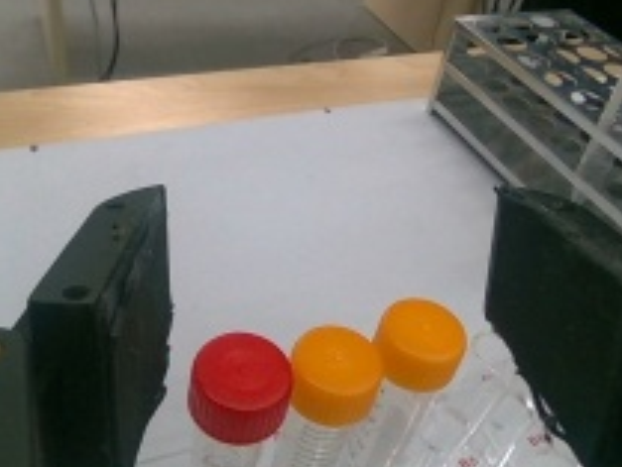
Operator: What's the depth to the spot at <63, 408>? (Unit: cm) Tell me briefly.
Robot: The spot at <63, 408> sits 7.3 centimetres from the camera.
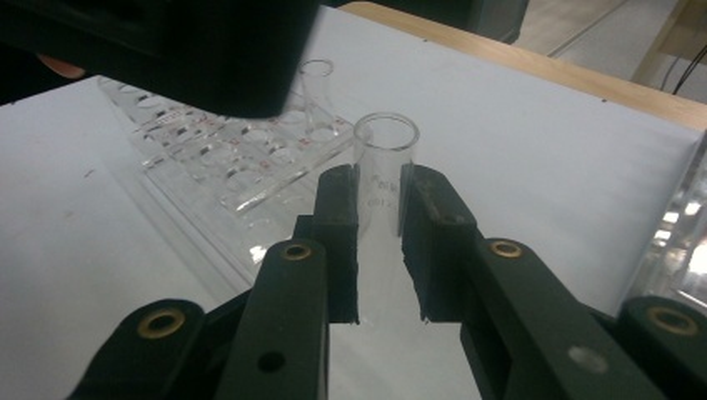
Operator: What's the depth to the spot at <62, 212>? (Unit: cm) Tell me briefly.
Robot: The spot at <62, 212> sits 24.2 centimetres from the camera.
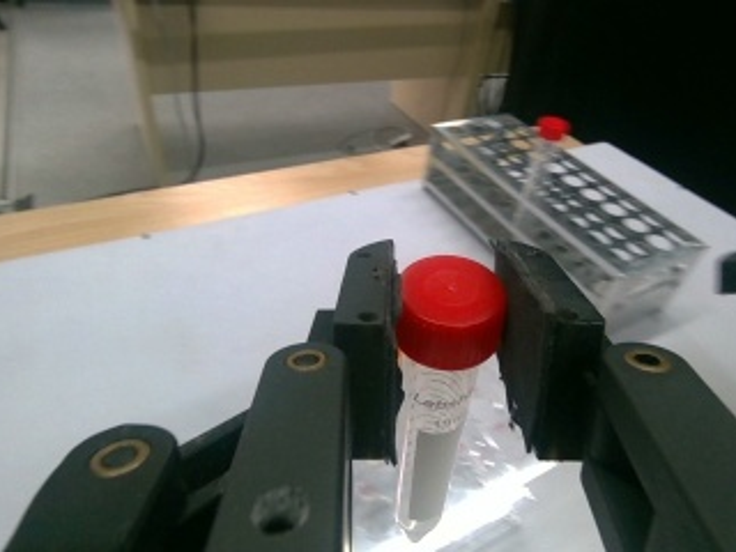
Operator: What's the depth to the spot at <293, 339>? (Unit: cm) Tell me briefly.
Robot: The spot at <293, 339> sits 35.7 centimetres from the camera.
